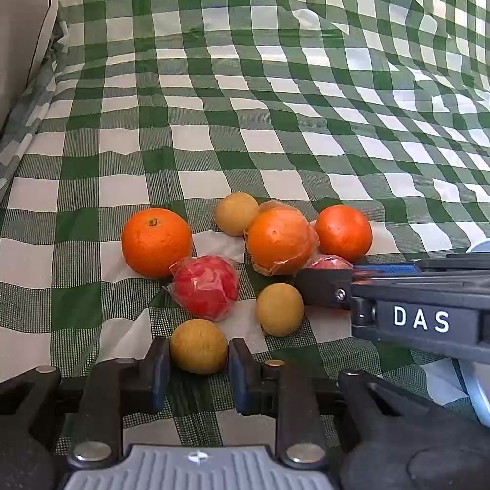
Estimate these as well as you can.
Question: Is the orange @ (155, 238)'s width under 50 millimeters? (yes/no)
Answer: Yes.

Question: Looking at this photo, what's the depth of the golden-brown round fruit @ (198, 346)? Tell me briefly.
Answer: It's about 146 millimeters away.

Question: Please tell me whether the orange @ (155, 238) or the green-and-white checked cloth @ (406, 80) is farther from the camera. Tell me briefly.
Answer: The green-and-white checked cloth.

